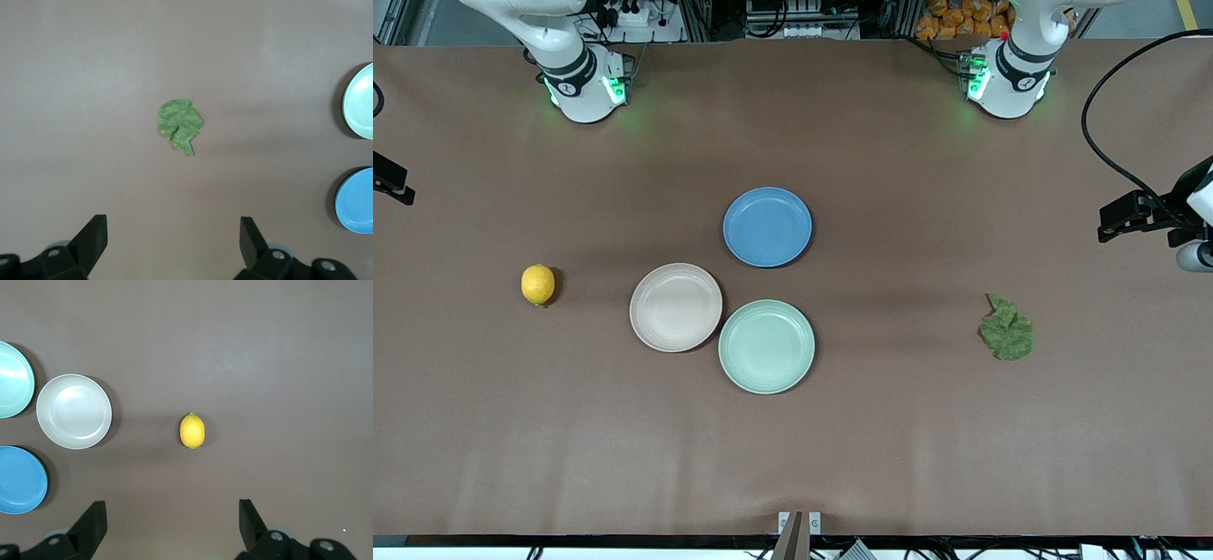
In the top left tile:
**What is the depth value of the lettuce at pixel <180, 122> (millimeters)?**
571 millimeters.

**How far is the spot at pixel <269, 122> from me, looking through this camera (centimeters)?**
It's about 58.4 centimeters away.

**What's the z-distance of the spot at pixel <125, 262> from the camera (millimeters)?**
I'd estimate 645 millimeters.

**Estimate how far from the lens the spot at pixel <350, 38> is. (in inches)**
Around 21.7 inches.

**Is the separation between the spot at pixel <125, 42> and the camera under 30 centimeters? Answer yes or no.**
No.

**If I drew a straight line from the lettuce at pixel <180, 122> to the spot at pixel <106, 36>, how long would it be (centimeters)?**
That's roughly 27.1 centimeters.

